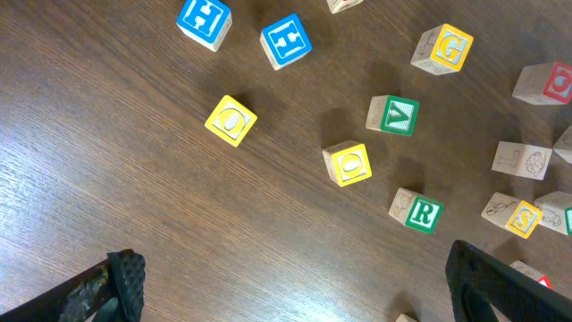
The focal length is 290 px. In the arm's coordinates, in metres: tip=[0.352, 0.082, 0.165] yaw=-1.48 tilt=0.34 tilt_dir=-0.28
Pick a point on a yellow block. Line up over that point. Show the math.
Yellow block: pixel (231, 120)
Going straight down, the gripper lands at: (260, 170)
Offset right in the picture ≈ -0.025 m
Offset up in the picture ≈ 0.046 m
Picture right, in the arm's axes = (cos(yaw), sin(yaw)) = (cos(-1.48), sin(-1.48)) = (0.091, -0.996)
Picture up, in the arm's axes = (-sin(yaw), cos(yaw)) = (0.996, 0.091)
Move = offset right × picture right + offset up × picture up = -0.025 × (0.091, -0.996) + 0.046 × (0.996, 0.091) = (0.044, 0.029) m
Goal = tip + move = (0.352, 0.082) + (0.044, 0.029) = (0.396, 0.111) m
Distance to move = √(0.044² + 0.029²) = 0.053 m
Lined up before the move (within 0.02 m)? 0.053 ≥ 0.02, so no
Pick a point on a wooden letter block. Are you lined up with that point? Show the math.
Wooden letter block: pixel (542, 88)
Going straight down, the gripper lands at: (260, 170)
Offset right in the picture ≈ 0.252 m
Offset up in the picture ≈ 0.078 m
Picture right, in the arm's axes = (cos(yaw), sin(yaw)) = (cos(-1.48), sin(-1.48)) = (0.091, -0.996)
Picture up, in the arm's axes = (-sin(yaw), cos(yaw)) = (0.996, 0.091)
Move = offset right × picture right + offset up × picture up = 0.252 × (0.091, -0.996) + 0.078 × (0.996, 0.091) = (0.101, -0.244) m
Goal = tip + move = (0.352, 0.082) + (0.101, -0.244) = (0.453, -0.162) m
Distance to move = √(0.101² + (-0.244)²) = 0.264 m
Lined up (within 0.02 m)? 0.264 ≥ 0.02, so no
